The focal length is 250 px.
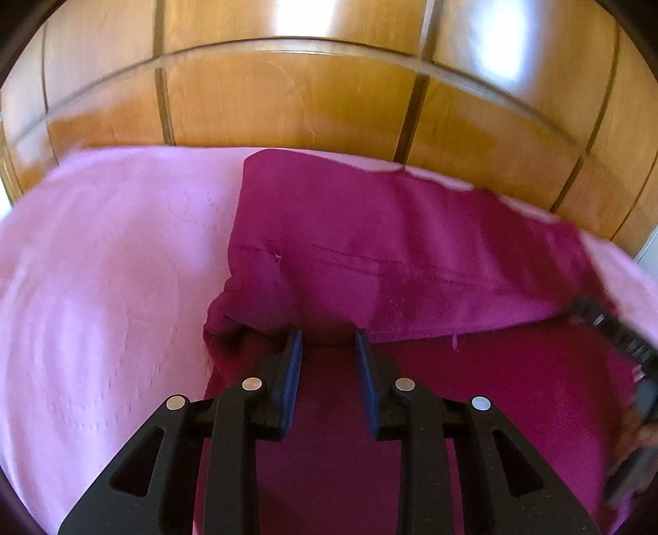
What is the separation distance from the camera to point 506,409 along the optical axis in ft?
0.383

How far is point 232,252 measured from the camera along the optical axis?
0.437ft

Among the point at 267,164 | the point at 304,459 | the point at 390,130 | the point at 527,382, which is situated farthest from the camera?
the point at 390,130

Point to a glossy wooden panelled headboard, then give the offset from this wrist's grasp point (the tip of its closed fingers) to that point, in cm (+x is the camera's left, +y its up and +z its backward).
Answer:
(329,103), offset (0.2, 29.2, -18.5)

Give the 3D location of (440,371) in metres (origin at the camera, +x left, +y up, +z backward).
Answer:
(-0.066, -0.057, -0.135)

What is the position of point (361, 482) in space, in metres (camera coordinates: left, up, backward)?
(-0.015, -0.097, -0.090)

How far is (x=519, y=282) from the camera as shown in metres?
0.158

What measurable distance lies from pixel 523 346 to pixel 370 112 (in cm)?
36.1

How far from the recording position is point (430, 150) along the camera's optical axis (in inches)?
14.31

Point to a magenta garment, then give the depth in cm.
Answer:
(391, 255), 14.8 cm

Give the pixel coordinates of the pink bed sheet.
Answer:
[103,288]

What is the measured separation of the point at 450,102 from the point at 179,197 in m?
0.397

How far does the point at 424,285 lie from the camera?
0.470 ft

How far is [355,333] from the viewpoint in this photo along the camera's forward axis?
4.93 inches

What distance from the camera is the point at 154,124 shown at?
0.313 m

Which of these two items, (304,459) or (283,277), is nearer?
(304,459)

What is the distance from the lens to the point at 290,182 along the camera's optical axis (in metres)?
0.174

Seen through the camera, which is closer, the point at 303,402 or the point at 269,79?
the point at 303,402

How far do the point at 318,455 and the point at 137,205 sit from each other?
0.274 metres

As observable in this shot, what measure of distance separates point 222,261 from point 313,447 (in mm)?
134
